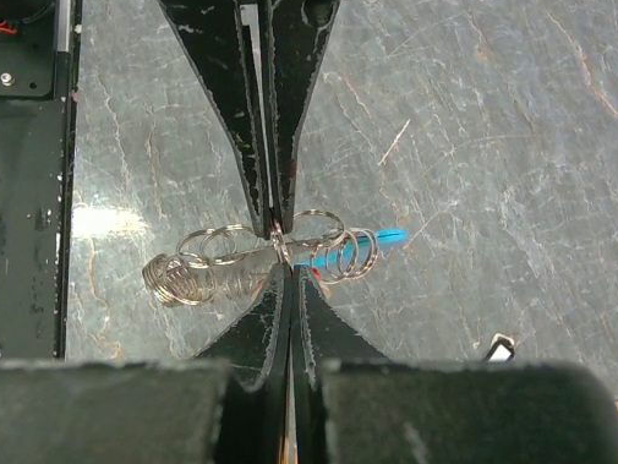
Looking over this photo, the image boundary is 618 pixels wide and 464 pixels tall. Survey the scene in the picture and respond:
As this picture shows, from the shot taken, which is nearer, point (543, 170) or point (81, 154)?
point (81, 154)

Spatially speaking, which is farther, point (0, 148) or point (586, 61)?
point (586, 61)

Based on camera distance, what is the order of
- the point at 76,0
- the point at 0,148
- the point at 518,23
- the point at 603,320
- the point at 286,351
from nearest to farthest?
the point at 286,351 < the point at 0,148 < the point at 76,0 < the point at 603,320 < the point at 518,23

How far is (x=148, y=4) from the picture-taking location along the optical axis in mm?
465

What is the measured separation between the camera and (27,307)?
0.38 m

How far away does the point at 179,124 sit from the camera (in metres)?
0.45

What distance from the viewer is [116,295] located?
400mm

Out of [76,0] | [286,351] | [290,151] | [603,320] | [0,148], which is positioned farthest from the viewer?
[603,320]

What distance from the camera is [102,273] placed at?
40.1 cm

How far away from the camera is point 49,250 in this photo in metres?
0.39

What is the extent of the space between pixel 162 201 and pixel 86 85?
13.2 centimetres

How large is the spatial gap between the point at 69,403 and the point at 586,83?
68.9 centimetres

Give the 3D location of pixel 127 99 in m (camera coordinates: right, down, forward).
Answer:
(-0.170, -0.124, 0.439)

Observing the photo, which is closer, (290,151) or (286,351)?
(286,351)

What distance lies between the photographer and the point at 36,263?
0.39 meters

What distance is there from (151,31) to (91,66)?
0.07 meters

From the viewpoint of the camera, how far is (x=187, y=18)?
101mm

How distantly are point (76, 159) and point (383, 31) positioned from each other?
0.35 metres

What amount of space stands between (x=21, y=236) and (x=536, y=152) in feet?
1.73

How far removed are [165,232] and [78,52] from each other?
197 millimetres

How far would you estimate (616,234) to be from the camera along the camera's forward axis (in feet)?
1.79

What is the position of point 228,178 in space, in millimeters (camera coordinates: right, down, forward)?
(-76, -51, 446)

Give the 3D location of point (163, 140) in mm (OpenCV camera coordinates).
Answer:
(-136, -86, 439)
